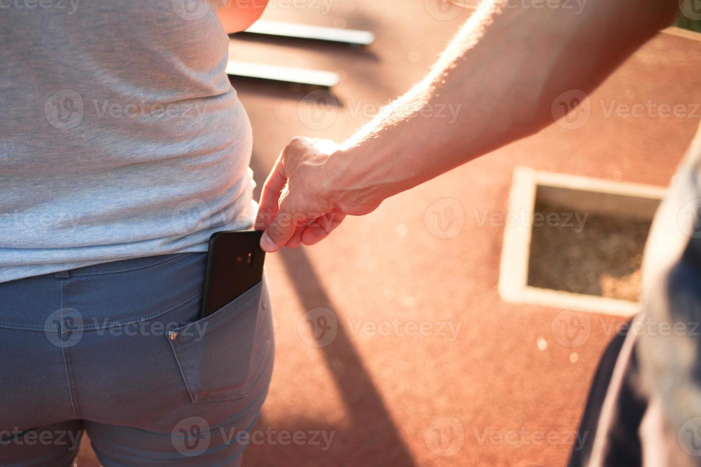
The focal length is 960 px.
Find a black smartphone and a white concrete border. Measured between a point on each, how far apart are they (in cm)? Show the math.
Black smartphone: pixel (231, 267), depth ≈ 101.8 cm
White concrete border: pixel (522, 235), depth ≈ 251.3 cm
Difference across the image ≈ 58.0 cm
Depth difference = 251.3 - 101.8 = 149.5 cm
Total distance = √(difference across the image² + depth difference²) = √(58.0² + 149.5²) = 160.4 cm
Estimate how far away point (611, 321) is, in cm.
224.1
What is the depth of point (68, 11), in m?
0.84
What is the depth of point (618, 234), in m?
2.68
